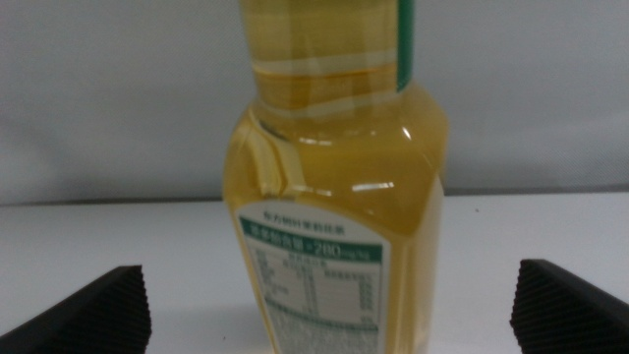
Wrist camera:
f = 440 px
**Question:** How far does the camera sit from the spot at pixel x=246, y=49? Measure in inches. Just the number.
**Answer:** 9.8

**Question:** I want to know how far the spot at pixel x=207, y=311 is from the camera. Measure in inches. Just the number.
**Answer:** 9.1

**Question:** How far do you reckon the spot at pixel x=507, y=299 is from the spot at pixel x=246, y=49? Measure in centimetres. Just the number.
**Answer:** 19.0

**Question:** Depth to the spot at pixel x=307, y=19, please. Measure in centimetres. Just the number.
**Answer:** 23.6

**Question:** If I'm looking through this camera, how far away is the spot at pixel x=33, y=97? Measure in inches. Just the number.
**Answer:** 10.7

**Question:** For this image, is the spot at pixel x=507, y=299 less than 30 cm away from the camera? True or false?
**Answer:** True.

